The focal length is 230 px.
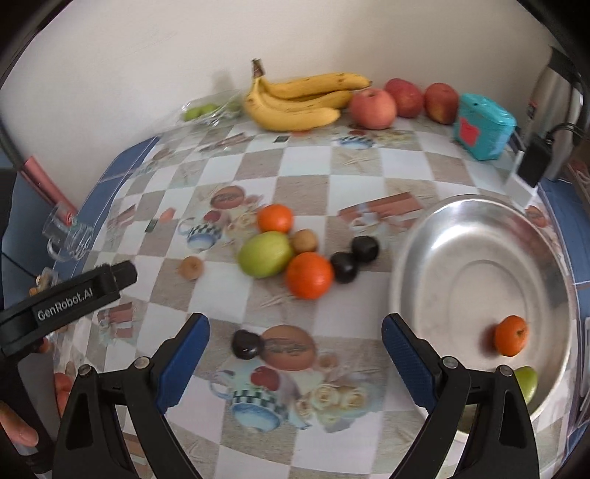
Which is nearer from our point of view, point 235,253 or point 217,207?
point 235,253

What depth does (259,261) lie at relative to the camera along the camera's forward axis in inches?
7.42

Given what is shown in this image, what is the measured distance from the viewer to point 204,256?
0.243 m

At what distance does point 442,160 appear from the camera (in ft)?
0.788

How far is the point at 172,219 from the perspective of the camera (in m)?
0.288

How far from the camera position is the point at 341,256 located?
183 mm

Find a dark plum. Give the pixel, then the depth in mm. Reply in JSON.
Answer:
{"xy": [247, 345], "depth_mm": 167}

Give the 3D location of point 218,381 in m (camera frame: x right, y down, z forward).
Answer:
(-0.067, 0.114, 0.171)

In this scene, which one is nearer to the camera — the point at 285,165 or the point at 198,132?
the point at 285,165

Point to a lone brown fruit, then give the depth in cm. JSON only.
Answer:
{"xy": [191, 267], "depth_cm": 21.8}

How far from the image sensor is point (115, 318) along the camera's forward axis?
227 mm

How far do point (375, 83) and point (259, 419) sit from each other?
0.536 m

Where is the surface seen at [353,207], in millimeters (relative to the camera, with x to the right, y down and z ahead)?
(63, -48, 230)

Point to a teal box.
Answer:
[483,125]

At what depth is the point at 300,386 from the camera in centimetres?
15.9

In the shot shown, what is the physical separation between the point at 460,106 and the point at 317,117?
22.6 cm

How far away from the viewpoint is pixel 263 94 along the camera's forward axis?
0.329 m

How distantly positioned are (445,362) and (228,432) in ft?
0.595

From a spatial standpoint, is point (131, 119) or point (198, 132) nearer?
point (198, 132)

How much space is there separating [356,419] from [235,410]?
3.97 inches

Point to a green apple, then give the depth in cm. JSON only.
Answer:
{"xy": [266, 254], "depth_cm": 18.7}

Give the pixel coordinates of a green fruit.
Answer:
(526, 383)

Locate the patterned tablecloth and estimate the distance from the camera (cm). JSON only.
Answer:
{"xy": [350, 302], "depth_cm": 18.6}
